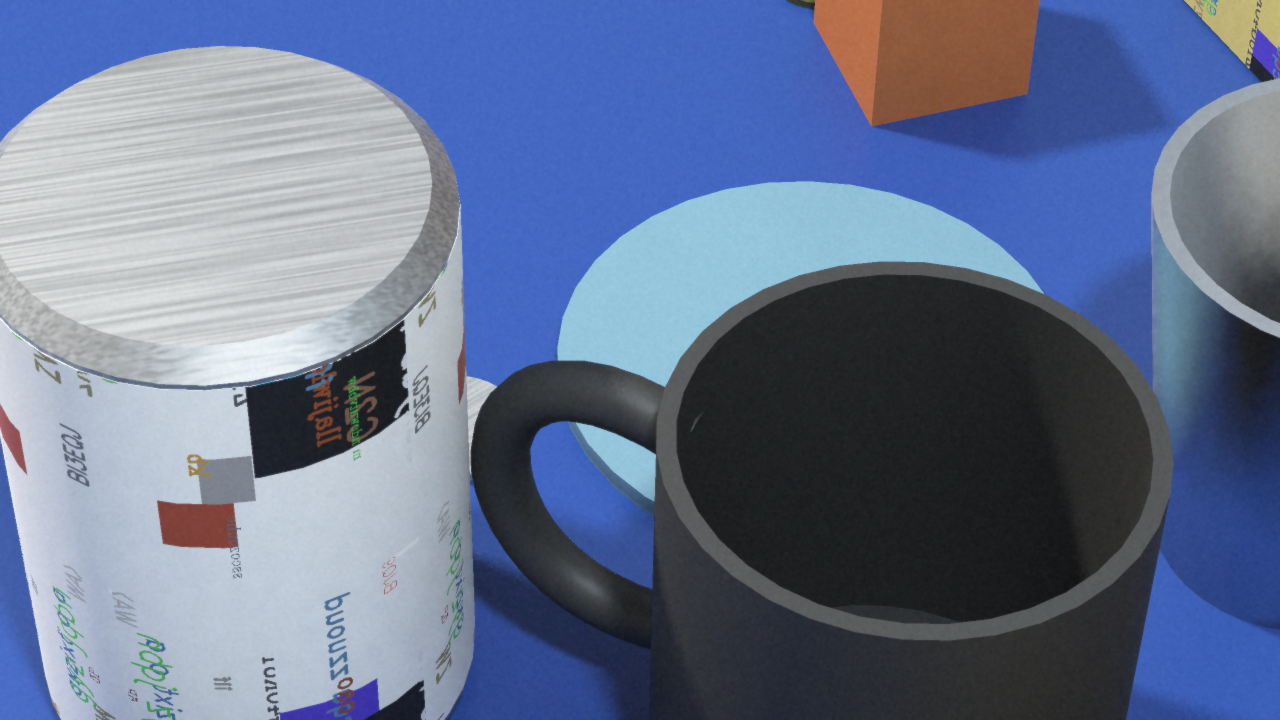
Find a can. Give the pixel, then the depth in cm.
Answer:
(237,393), 46.2 cm

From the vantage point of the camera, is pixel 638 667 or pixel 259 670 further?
pixel 638 667

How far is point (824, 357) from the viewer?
1.703 feet

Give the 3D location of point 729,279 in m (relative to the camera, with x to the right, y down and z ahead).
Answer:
(0.017, -0.016, 0.623)

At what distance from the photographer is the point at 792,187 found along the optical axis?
64.1 centimetres

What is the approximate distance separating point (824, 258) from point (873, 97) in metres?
0.045

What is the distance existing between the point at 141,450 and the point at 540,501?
0.088m

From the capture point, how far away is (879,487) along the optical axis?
21.41 inches

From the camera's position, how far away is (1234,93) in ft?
1.801

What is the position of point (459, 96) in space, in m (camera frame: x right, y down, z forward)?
(-0.037, -0.054, 0.665)

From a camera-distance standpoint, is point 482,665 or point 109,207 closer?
point 109,207

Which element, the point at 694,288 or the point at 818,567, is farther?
the point at 694,288

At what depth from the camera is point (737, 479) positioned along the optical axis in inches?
20.79

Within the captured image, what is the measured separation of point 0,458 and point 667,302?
129 millimetres

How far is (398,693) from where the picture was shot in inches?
20.74

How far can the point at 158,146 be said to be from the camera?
1.605 feet

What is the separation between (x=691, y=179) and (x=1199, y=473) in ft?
0.466

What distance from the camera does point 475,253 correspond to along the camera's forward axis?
63.3 centimetres
